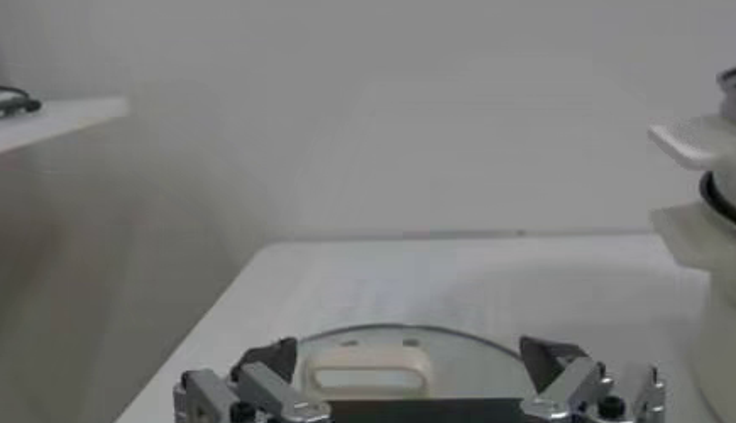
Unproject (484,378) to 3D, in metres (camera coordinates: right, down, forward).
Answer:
(0.091, 0.130, 0.430)

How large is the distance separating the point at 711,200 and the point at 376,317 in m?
0.31

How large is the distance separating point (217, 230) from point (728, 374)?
611mm

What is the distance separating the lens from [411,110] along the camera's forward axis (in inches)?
26.37

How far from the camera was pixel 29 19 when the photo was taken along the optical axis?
0.71 metres

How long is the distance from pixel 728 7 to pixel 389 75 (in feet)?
1.22

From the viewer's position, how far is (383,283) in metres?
0.60

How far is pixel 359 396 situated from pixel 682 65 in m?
0.52

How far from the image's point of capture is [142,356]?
0.85 metres

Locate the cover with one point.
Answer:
[462, 354]

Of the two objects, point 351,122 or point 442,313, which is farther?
point 351,122

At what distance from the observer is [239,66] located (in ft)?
2.25

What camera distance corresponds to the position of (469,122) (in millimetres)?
663

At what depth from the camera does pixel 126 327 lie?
840 millimetres

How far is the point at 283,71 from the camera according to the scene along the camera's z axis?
0.68 metres

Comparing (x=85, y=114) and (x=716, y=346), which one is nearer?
(x=716, y=346)

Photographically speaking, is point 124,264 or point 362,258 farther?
point 124,264

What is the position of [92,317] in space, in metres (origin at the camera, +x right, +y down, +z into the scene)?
(-0.416, 0.160, 0.843)
